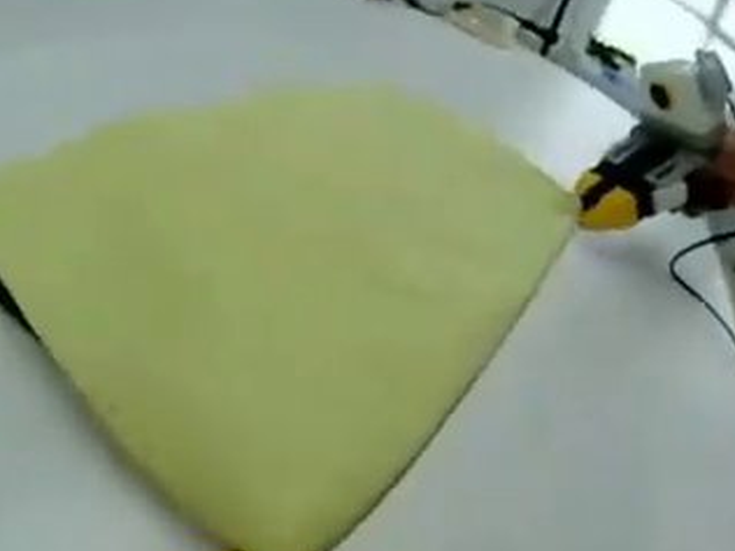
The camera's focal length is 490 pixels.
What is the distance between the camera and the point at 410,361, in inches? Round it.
Estimated at 7 in.
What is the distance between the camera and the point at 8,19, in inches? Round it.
Estimated at 14 in.
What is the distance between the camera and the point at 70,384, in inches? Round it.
Estimated at 5 in.
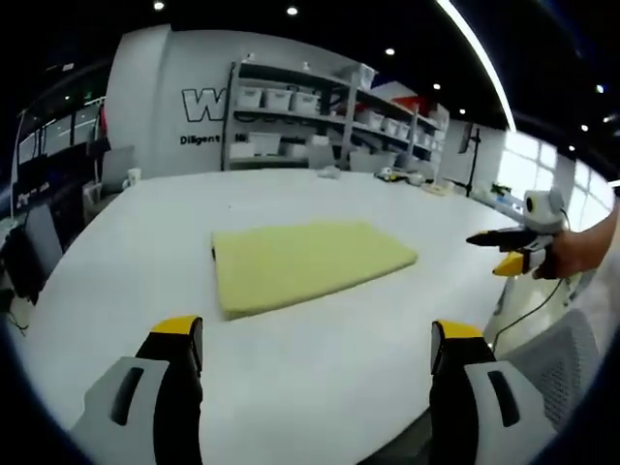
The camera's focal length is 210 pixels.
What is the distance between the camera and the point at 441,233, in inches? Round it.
Estimated at 22 in.
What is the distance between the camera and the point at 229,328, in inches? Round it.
Estimated at 8 in.
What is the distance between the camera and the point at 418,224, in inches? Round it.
Estimated at 24 in.
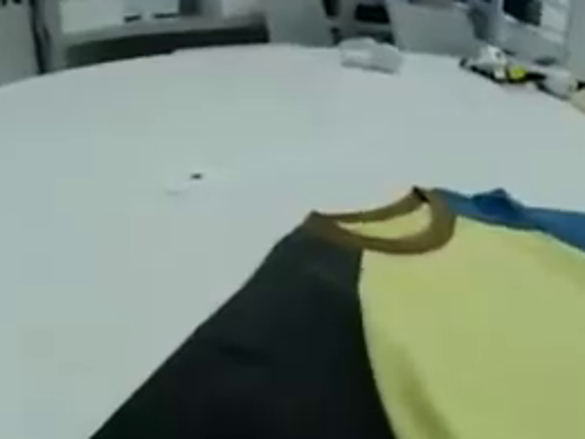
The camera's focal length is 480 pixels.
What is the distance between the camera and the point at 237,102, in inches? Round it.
Estimated at 25 in.
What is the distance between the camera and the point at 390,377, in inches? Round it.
Estimated at 9 in.
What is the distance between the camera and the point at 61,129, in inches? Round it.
Estimated at 20 in.
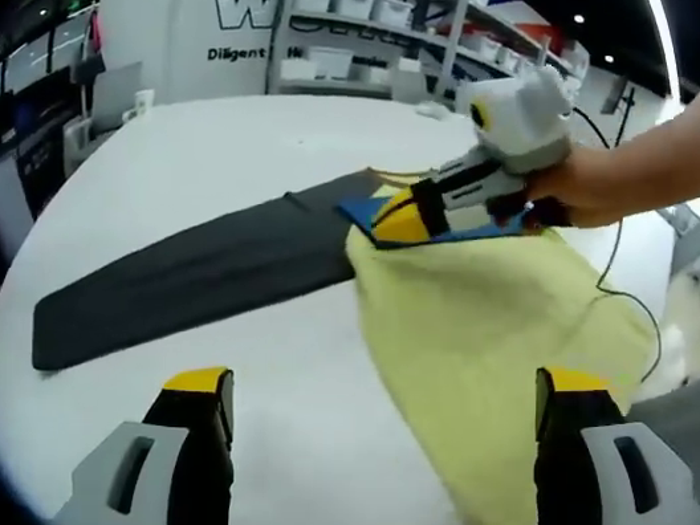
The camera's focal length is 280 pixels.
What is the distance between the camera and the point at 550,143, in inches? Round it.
Estimated at 6 in.
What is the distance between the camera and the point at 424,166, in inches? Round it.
Estimated at 19 in.
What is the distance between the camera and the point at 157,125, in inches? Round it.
Estimated at 21 in.
